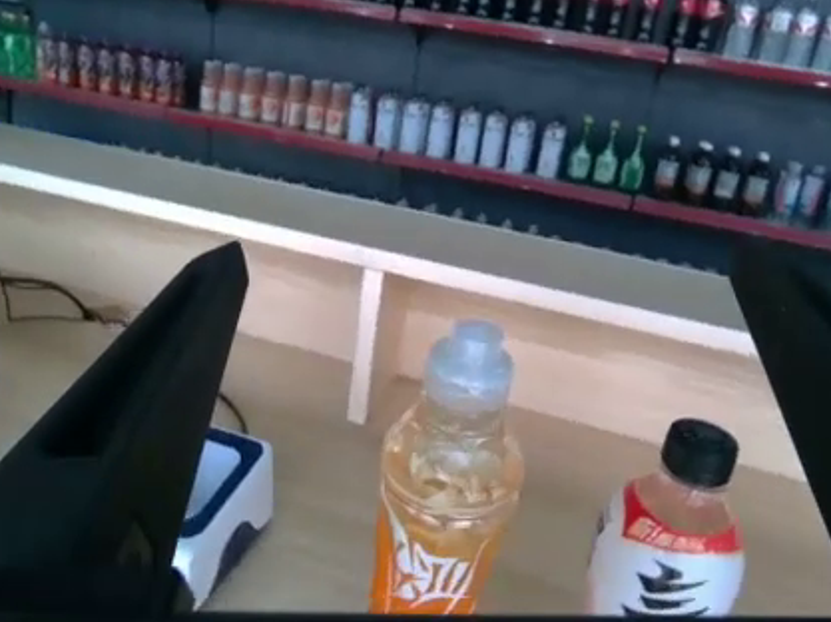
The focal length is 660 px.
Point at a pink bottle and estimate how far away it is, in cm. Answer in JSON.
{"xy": [668, 547], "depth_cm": 26.1}
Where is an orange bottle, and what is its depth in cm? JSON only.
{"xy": [449, 487], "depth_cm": 27.9}
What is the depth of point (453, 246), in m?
0.591
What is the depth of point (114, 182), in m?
0.627
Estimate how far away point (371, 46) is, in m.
2.183
